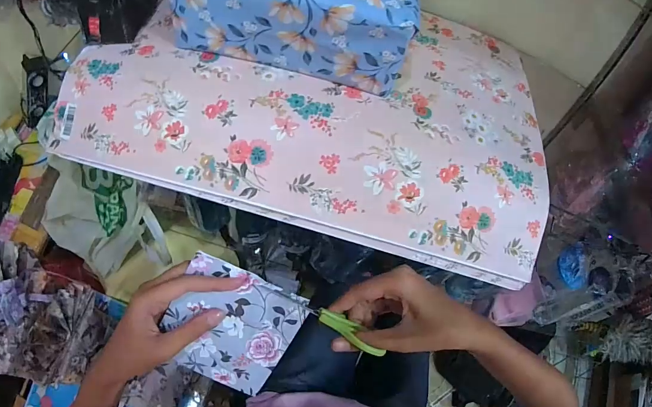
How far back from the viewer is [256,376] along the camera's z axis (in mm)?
295

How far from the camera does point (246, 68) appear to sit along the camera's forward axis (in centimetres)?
32.0

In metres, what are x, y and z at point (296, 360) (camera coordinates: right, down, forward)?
(-0.038, 0.237, 0.520)

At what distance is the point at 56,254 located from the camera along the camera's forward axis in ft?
2.397

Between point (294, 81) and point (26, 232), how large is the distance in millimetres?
683

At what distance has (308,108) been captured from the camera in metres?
0.308

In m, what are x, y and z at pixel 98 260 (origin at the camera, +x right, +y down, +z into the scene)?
(-0.472, 0.119, 0.658)

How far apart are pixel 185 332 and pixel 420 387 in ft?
1.665

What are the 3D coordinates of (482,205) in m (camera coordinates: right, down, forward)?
(0.144, 0.001, 0.315)

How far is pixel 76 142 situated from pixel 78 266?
2.119 feet

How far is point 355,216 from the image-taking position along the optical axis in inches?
12.21

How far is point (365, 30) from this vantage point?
26.6cm

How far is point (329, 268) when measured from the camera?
606 millimetres

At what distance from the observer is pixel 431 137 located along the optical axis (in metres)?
0.320

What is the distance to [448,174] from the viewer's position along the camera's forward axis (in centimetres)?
31.2
